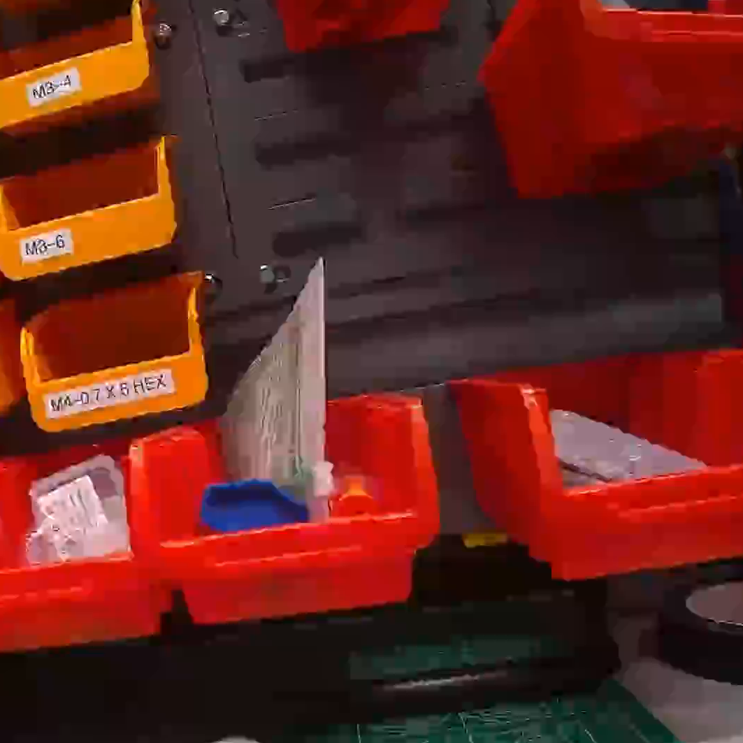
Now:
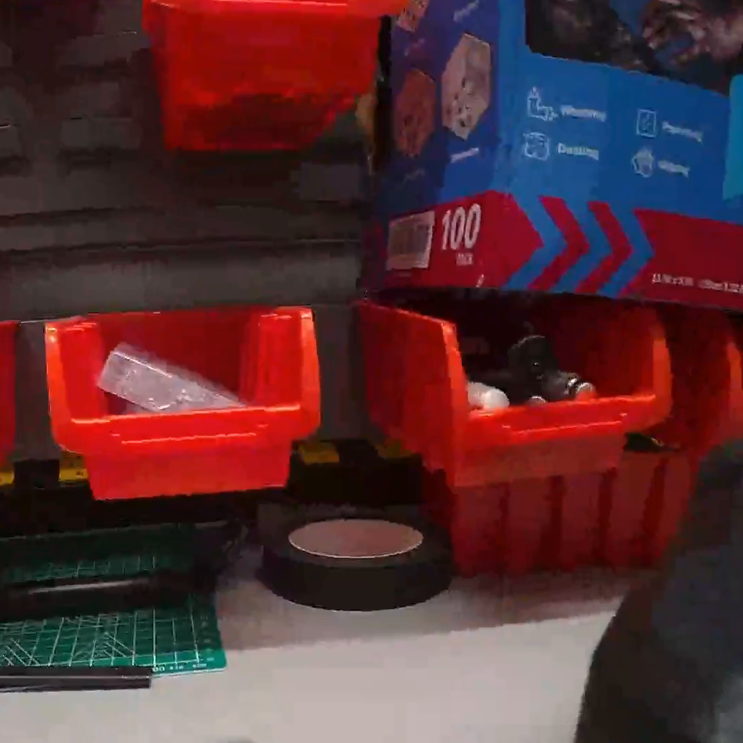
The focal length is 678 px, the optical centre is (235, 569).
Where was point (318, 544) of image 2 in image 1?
[726, 613]
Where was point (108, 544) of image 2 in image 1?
[451, 624]
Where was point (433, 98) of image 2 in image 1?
out of view
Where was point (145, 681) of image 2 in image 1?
out of view
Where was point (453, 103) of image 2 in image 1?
out of view
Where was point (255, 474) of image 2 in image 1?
out of view
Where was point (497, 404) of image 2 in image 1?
out of view
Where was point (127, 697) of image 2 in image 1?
out of view
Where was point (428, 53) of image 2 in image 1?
out of view
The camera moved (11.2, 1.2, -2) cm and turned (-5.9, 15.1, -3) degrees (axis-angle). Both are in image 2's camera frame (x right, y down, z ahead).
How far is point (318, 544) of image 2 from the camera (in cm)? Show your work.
Same point in image 1: (726, 613)
Lens distortion: too large to triangulate
Estimated depth ~ 40.1 cm
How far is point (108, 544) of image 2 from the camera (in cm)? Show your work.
Same point in image 1: (451, 624)
Lens distortion: small
Without the rotation = (451, 624) rotated by (5.9, -15.1, 3) degrees = (264, 559)
Disparity in x = 264 - 108 = 156 px
Pixels from centre = 264 - 235 = 29 px
Depth = (focal length * move right - pixels from centre * move ahead) / disparity = (678 * 11.2 - 29 * (-2)) / 156 = (7593.6 - (-58)) / 156 = 7651.6 / 156 = 49.0 cm
